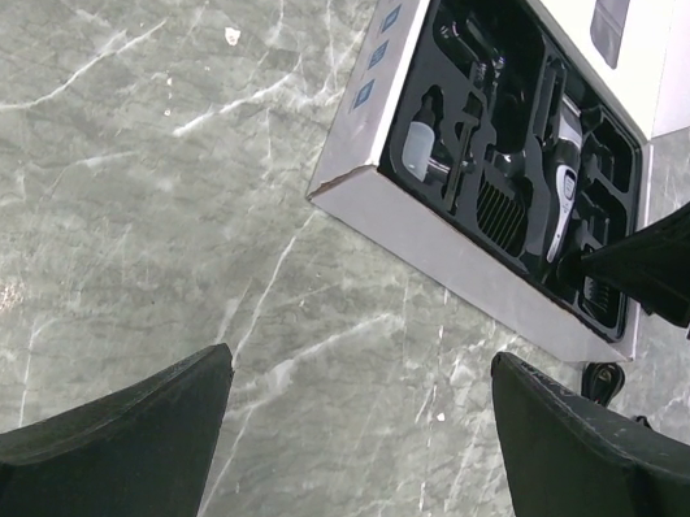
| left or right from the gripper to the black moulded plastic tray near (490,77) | right |
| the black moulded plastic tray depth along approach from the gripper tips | 28 cm |
